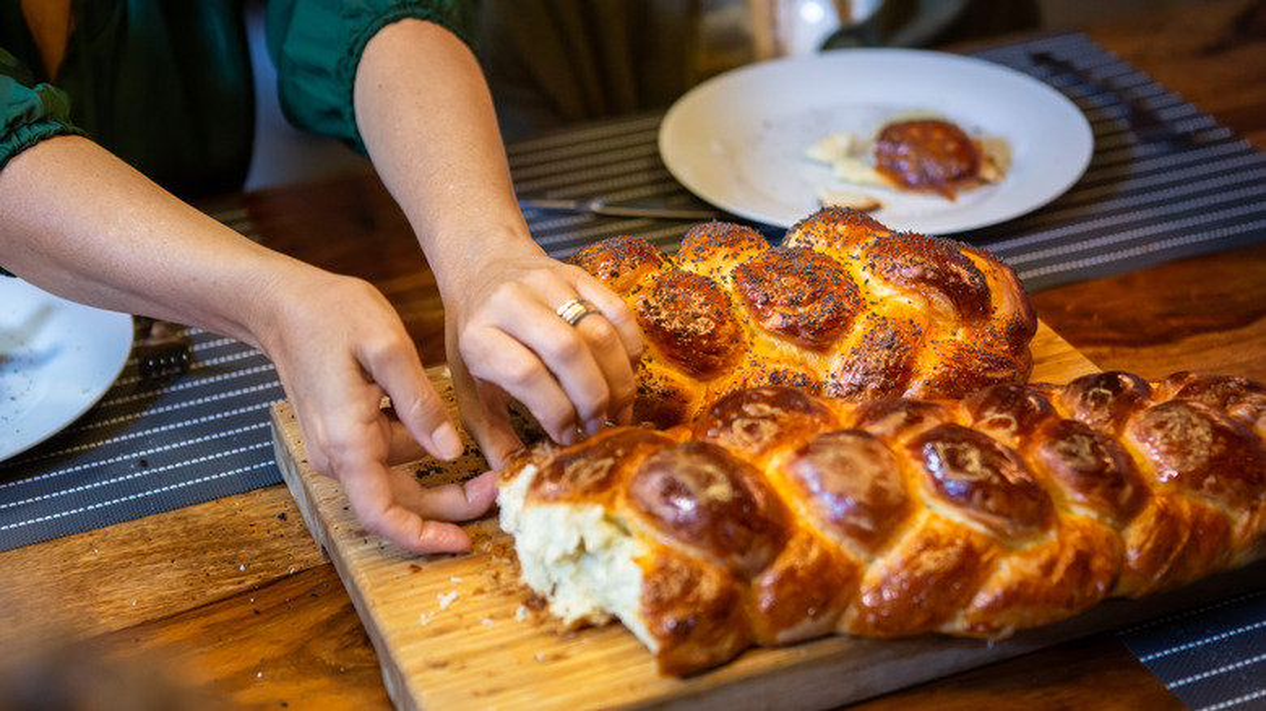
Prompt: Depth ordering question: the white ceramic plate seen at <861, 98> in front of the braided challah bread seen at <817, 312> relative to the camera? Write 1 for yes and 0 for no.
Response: 0

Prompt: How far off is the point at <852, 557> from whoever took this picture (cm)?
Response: That's 69.3 cm.

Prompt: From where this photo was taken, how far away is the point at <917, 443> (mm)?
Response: 709 mm or so.

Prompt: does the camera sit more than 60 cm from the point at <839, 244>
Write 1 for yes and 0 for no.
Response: 1

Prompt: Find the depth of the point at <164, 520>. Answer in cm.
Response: That's 81.8 cm.

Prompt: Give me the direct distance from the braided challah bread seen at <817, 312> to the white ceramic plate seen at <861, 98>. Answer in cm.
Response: roughly 42.0 cm

